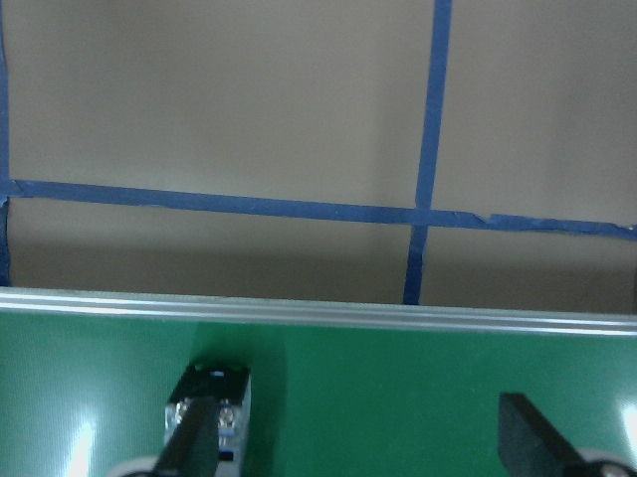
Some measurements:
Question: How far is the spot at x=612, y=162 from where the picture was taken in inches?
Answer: 10.8

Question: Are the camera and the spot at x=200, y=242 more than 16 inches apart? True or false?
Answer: false

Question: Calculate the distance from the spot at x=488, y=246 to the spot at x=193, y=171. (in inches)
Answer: 7.1

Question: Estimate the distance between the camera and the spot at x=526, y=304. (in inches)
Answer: 11.3

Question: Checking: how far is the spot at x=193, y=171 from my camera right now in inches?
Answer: 10.4

